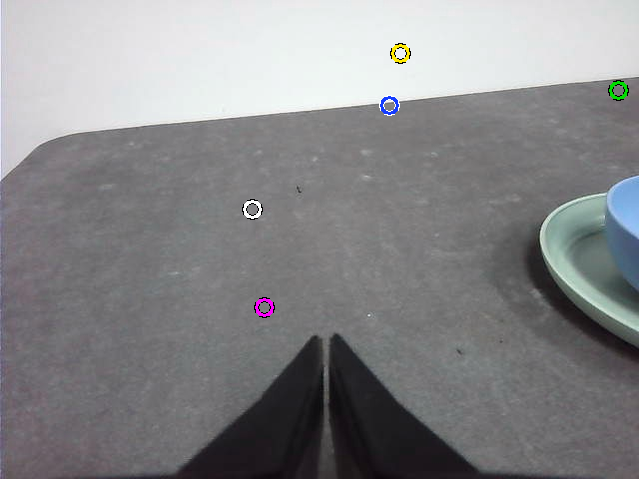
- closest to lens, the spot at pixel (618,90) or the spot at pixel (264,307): spot at pixel (264,307)
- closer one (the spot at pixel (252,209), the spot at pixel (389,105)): spot at pixel (252,209)
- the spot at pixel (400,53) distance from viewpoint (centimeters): 68.4
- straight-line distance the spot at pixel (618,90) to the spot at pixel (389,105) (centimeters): 36.0
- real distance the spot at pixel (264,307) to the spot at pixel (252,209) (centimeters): 14.9
